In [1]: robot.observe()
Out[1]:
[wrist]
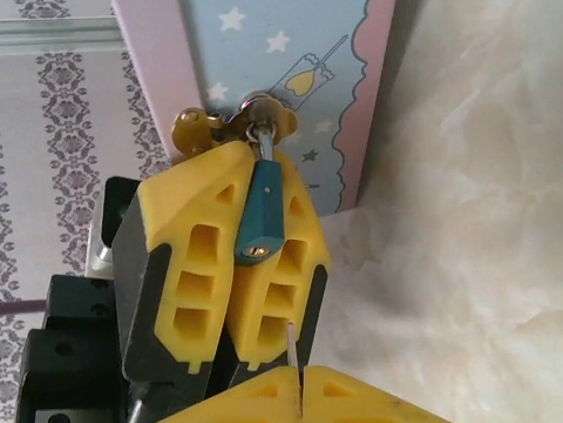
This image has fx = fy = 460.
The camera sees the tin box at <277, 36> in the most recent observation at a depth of 129 mm.
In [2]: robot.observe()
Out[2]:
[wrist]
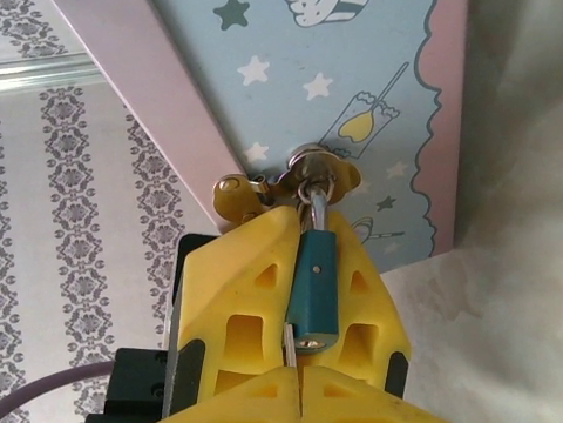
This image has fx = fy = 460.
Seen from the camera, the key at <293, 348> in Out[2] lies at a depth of 108 mm.
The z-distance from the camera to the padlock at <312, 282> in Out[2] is 102 mm.
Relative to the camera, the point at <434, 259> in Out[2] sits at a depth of 209 mm.
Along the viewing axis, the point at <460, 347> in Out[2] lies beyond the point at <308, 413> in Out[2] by 125 mm.
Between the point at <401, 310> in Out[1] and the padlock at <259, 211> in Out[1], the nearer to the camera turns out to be the padlock at <259, 211> in Out[1].
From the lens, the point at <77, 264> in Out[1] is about 730 mm away.
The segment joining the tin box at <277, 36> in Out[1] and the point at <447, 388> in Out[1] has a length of 137 mm.
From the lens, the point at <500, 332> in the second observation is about 161 mm away.
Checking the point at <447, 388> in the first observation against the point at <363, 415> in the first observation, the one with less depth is the point at <363, 415> in the first observation.
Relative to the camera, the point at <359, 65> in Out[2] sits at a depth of 104 mm.
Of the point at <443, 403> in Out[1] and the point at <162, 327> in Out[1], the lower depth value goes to the point at <162, 327> in Out[1].
